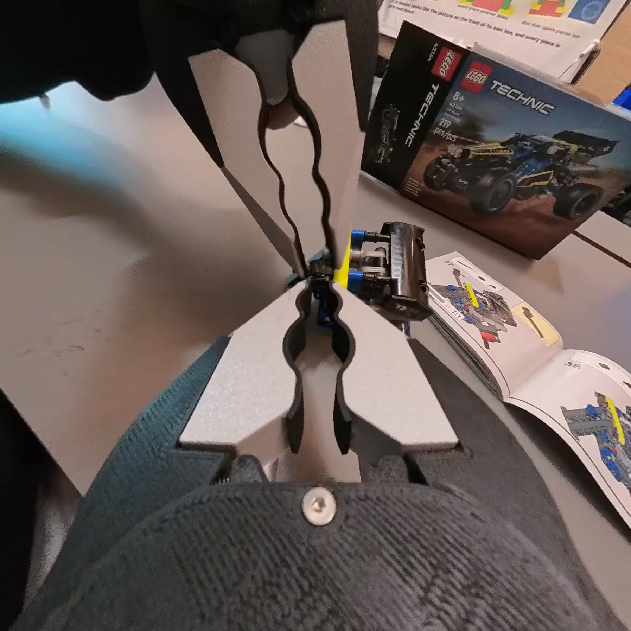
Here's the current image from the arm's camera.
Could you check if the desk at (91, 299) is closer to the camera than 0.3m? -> yes
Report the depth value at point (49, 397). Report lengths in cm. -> 14.3cm
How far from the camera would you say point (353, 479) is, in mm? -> 156mm
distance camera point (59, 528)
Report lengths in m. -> 0.129m
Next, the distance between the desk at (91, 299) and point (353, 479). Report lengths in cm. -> 18.8cm
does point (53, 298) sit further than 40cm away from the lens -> no
